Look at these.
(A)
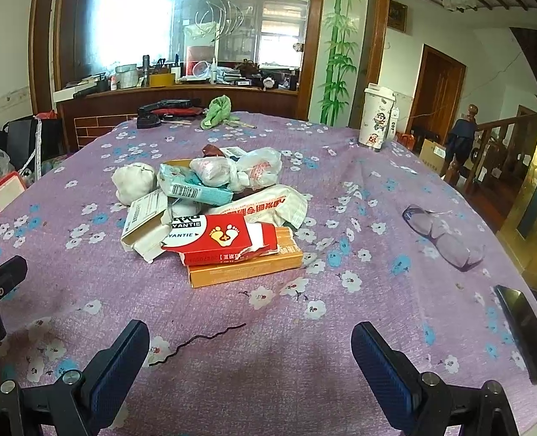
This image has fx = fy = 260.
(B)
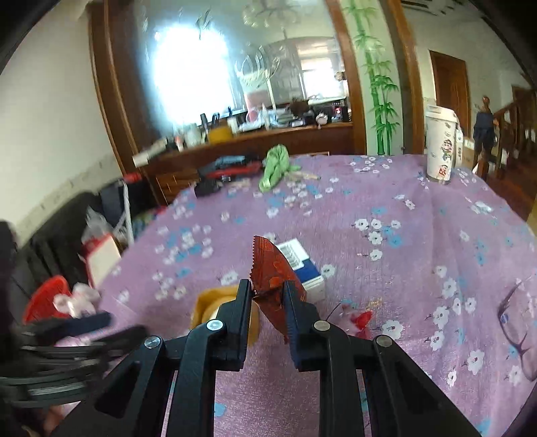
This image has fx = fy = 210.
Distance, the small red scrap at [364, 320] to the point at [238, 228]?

25.7 centimeters

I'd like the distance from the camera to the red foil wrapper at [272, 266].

13.7 centimeters

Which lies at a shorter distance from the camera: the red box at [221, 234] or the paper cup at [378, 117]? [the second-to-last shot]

The red box

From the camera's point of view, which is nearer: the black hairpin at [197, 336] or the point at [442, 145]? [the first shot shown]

The black hairpin at [197, 336]

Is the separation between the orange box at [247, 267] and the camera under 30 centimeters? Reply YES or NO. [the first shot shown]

YES

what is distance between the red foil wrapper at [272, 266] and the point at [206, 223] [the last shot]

29.9 centimeters

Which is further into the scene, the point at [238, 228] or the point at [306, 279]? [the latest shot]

The point at [238, 228]

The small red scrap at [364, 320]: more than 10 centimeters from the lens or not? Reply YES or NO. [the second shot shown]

YES

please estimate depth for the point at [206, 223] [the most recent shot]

40.6 centimeters

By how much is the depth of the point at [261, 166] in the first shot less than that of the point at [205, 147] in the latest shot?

54.5 centimeters

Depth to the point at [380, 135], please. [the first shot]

64.5 centimeters

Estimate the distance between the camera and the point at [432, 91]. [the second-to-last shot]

368.6 centimeters

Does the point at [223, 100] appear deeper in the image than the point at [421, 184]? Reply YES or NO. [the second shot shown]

YES

